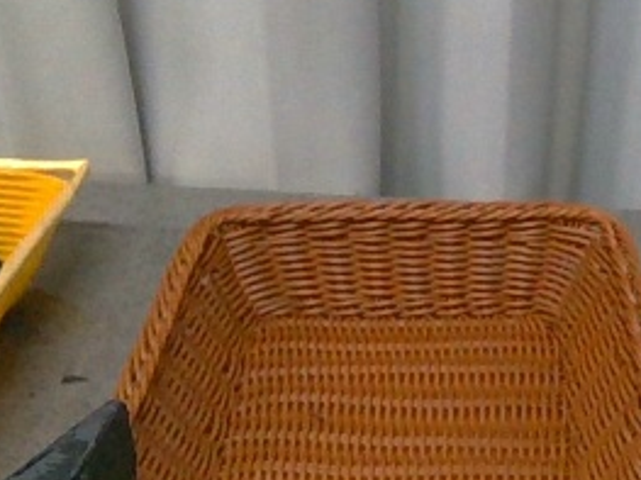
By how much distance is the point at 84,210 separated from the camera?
27.90 inches

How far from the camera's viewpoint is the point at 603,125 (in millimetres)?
678

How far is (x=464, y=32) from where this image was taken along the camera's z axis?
0.638 meters

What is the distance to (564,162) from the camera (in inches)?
27.78

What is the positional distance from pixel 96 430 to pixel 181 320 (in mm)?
401

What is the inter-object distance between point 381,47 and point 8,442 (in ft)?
1.134

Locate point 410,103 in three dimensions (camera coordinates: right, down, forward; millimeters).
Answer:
(65, -98, 692)

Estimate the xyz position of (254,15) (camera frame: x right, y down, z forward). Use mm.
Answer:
(-42, -148, 646)

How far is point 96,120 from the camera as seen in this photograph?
2.333ft

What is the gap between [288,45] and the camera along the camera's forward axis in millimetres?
648

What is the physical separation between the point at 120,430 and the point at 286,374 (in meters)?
0.422

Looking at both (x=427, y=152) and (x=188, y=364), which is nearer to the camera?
(x=188, y=364)

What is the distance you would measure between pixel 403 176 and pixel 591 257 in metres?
0.231

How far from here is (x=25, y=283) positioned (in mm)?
581

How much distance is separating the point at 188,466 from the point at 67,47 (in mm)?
341

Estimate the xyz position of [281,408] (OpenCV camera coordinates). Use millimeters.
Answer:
(-19, 85, 500)

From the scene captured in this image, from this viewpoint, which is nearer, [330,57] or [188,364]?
[188,364]

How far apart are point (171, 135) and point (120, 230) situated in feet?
0.299

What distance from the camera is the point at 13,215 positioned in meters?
0.637

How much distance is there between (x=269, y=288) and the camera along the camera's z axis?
56.4 cm

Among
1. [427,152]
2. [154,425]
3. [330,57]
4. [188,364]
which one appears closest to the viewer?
[154,425]

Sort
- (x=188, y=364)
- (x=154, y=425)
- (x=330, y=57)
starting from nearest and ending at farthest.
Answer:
(x=154, y=425) → (x=188, y=364) → (x=330, y=57)

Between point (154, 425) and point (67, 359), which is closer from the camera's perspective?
point (154, 425)
